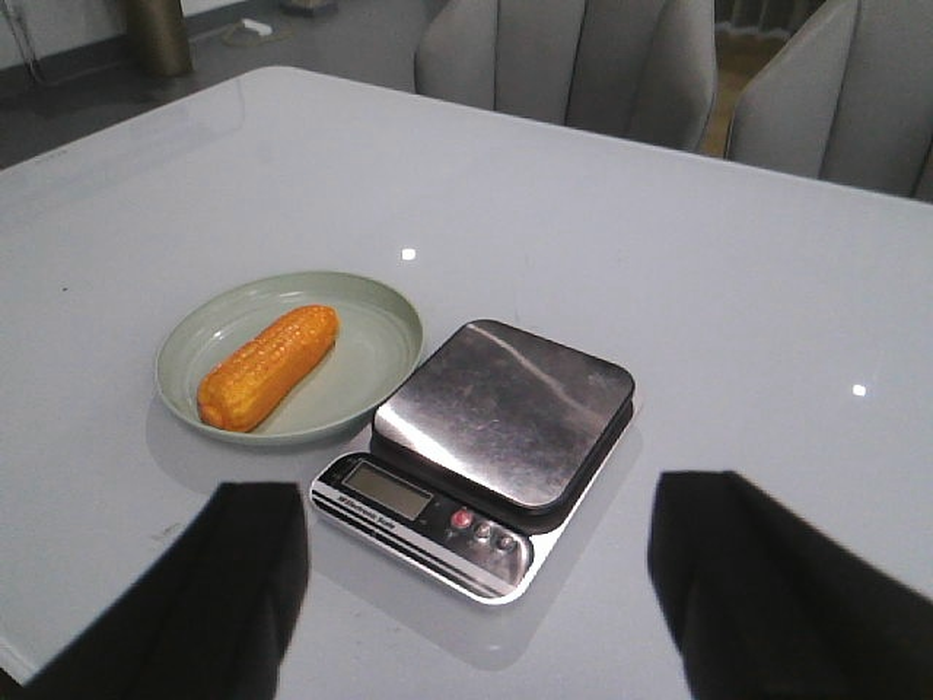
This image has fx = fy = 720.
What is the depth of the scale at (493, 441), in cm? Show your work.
Real span: about 13.7 cm
Edge pixels: (395, 394), (577, 504)
Span in the image = sqrt((577 - 395)^2 + (504 - 394)^2) = 213 px
Depth = focal length * real span / span in the image = 720 * 13.7 / 213 = 46.3 cm
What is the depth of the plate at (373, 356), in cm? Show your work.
Real span: about 19.1 cm
Edge pixels: (157, 378), (422, 340)
Span in the image = sqrt((422 - 157)^2 + (378 - 340)^2) = 268 px
Depth = focal length * real span / span in the image = 720 * 19.1 / 268 = 51.3 cm
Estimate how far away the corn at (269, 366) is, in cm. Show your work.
Real span: about 4.5 cm
Edge pixels: (246, 343), (291, 388)
Span in the image = sqrt((291 - 246)^2 + (388 - 343)^2) = 64 px
Depth = focal length * real span / span in the image = 720 * 4.5 / 64 = 50.6 cm
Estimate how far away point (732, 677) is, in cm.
7.7
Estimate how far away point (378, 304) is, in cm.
59.4
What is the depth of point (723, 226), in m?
0.72
